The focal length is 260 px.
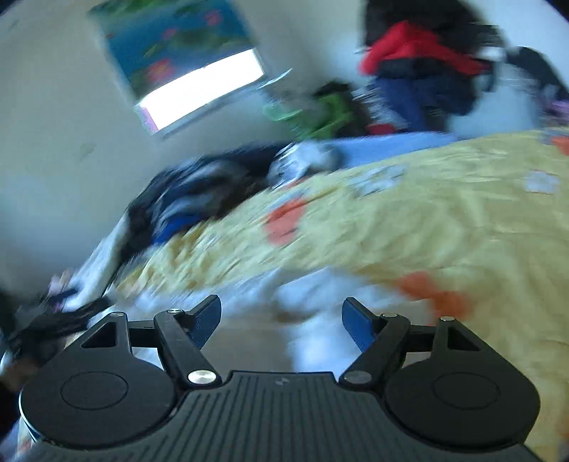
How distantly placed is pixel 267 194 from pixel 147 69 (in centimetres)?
189.9

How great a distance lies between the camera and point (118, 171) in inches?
67.49

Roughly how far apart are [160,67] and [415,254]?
2.27 meters

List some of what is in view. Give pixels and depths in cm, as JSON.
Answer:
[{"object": "bed", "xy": [445, 227], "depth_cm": 27.2}]

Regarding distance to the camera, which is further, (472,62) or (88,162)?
(88,162)

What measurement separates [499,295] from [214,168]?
72.5cm

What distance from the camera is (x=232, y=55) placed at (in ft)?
6.21

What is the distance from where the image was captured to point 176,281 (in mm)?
468

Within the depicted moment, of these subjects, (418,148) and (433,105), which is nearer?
(418,148)

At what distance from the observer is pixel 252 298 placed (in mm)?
238

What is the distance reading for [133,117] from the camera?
5.462 feet

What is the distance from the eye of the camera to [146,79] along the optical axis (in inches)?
63.81

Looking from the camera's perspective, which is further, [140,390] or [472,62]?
[472,62]

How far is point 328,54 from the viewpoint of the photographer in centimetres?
208.2

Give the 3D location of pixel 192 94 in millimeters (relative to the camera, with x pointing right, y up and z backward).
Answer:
(-747, 1202, -1868)

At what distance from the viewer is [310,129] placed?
1.90 m

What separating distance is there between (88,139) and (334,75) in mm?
2299

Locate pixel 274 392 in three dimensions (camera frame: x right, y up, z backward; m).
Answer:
(-0.002, -0.034, -0.052)
